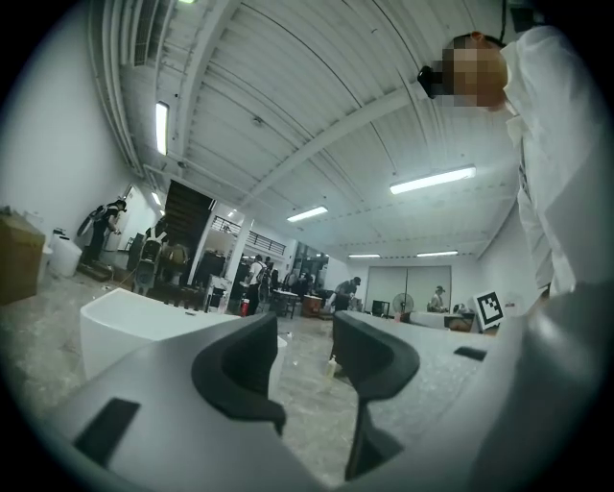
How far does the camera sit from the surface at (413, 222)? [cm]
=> In camera coordinates, the surface at (413, 222) has a depth of 288.2 cm.
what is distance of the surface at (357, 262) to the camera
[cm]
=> Along the camera's viewing axis, the surface at (357, 262) is 564.6 cm out.
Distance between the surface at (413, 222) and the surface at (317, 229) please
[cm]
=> Measured point to point, the surface at (413, 222) and the surface at (317, 229) are 258.7 cm apart.
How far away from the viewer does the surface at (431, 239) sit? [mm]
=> In camera coordinates, the surface at (431, 239) has a depth of 3343 mm.
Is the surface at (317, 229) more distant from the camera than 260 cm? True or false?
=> true
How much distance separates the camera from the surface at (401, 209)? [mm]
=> From the viewpoint of this photo, the surface at (401, 209) is 2602 mm away.
